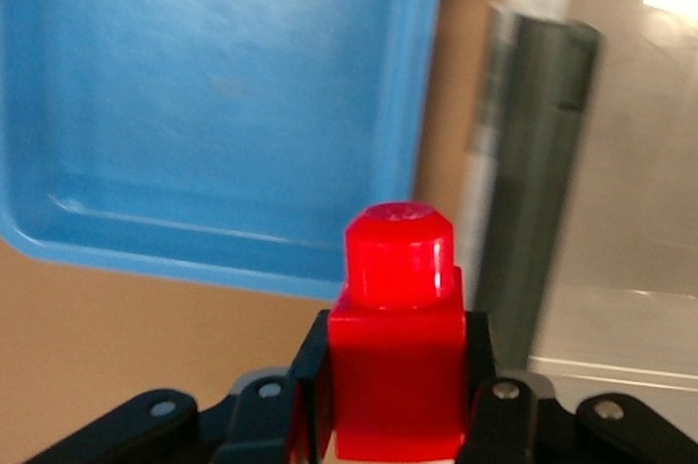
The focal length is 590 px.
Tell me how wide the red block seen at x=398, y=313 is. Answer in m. Roughly 0.031 m
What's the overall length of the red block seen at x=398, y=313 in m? Roughly 0.060 m
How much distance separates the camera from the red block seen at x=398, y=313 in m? Roughly 0.137 m
